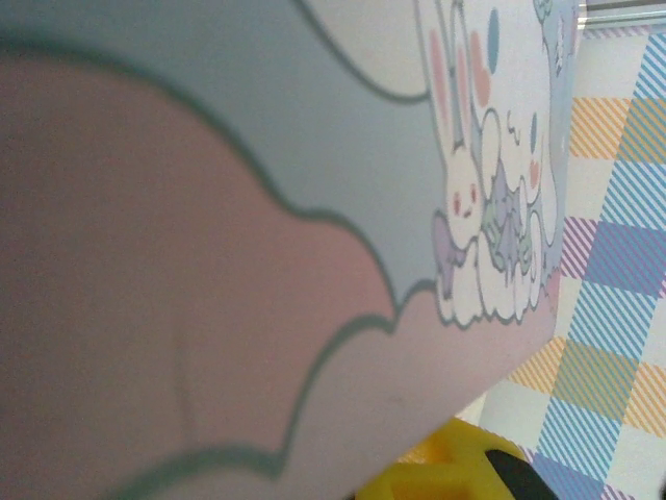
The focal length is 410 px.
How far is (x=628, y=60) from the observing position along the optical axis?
57.8 centimetres

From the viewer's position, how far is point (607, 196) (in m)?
0.580

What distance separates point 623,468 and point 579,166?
1.390 feet

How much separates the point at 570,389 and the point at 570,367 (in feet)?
0.103

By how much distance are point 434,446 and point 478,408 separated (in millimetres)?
570

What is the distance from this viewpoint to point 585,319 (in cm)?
58.3

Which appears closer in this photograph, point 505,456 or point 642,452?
point 505,456

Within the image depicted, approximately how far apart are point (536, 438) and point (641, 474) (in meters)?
0.125

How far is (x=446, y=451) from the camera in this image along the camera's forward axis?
6.3 centimetres

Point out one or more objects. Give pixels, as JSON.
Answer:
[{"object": "tin", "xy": [313, 208]}]

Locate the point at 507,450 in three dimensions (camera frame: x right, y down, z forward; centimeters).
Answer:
(2.7, 3.0, 6.2)

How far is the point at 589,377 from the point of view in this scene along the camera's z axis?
575mm

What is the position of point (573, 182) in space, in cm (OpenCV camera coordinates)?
(36.8, -10.2, 60.4)

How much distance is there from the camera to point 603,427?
22.13 inches

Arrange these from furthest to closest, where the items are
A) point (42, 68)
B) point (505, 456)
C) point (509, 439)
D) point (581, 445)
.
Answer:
point (509, 439) > point (581, 445) > point (505, 456) > point (42, 68)

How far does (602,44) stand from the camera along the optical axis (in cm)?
59.6

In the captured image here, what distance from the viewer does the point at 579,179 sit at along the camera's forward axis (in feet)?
1.969

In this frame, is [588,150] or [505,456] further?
[588,150]
